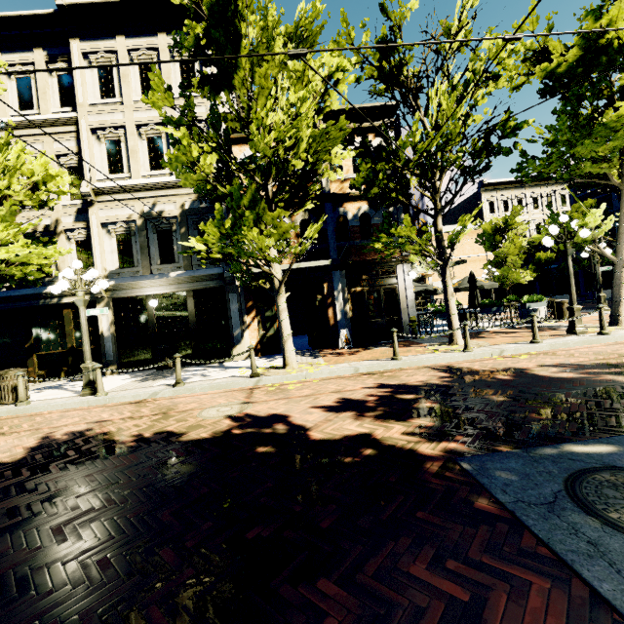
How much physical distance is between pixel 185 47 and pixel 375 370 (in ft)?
30.0

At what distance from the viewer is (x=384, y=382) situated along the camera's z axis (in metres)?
6.84

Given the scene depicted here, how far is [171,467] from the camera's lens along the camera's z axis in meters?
3.85

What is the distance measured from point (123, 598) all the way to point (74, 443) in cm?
413

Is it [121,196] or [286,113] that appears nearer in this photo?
[286,113]

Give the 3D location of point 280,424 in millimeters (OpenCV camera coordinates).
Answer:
(-501, 1779, 4930)

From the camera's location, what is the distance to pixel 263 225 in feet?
27.0

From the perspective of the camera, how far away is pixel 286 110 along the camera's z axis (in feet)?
24.6

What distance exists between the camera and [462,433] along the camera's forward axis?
3.89m

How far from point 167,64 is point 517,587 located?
55.8 feet

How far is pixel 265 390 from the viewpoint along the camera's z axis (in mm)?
7355

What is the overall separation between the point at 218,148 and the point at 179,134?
1444mm

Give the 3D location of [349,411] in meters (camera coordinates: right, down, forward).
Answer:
(0.62, 1.65, 5.16)

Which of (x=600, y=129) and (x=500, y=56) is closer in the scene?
(x=500, y=56)

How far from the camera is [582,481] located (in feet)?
8.74

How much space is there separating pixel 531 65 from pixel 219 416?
1356 cm

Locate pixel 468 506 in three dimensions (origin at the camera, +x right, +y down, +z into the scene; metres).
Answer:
(1.27, 1.58, 2.53)

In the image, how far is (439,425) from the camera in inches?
165

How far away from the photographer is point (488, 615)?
166 cm

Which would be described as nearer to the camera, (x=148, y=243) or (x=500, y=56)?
(x=500, y=56)

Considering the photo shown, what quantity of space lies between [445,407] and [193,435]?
3966 millimetres

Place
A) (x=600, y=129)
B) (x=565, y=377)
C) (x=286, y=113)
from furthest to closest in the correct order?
(x=600, y=129) > (x=286, y=113) > (x=565, y=377)

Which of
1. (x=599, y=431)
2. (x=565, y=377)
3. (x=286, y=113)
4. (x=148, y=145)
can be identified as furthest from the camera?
(x=148, y=145)
